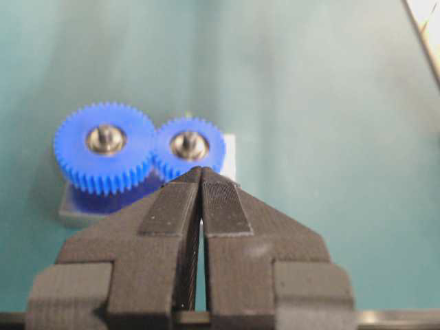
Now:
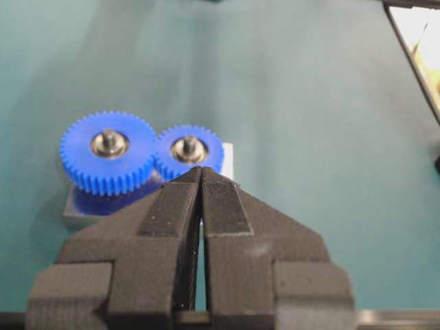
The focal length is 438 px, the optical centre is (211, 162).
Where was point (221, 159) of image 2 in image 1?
[223, 154]
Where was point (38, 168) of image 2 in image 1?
[33, 164]
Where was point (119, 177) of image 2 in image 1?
[116, 175]
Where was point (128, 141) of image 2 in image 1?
[125, 136]
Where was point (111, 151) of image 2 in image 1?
[108, 147]
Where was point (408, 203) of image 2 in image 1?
[416, 196]
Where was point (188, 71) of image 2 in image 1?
[187, 58]
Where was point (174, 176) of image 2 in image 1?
[174, 174]
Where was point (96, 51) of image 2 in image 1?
[91, 37]
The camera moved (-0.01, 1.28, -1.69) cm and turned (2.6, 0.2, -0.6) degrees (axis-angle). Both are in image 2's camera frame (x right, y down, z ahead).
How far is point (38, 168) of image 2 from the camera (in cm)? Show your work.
Match in image 1: (33, 164)
Lens distortion: small
Without the rotation = (33, 164) rotated by (-2.6, -0.2, 0.6) degrees = (31, 182)
Disparity in y = 182 - 168 = 14 px
Pixels from centre = 182 - 162 = 20 px
Depth = (focal length * move down - pixels from centre * move ahead) / disparity = (438 * 1.28 - 20 * (-1.69)) / 14 = (560.64 - (-33.8)) / 14 = 594.44 / 14 = 42.5 cm
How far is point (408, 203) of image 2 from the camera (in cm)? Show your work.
Match in image 1: (416, 196)
Lens distortion: small
Without the rotation = (416, 196) rotated by (-2.6, -0.2, 0.6) degrees = (415, 218)
Disparity in y = 218 - 203 = 15 px
Pixels from centre = 218 - 162 = 56 px
Depth = (focal length * move down - pixels from centre * move ahead) / disparity = (438 * 1.28 - 56 * (-1.69)) / 15 = (560.64 - (-94.64)) / 15 = 655.28 / 15 = 43.7 cm
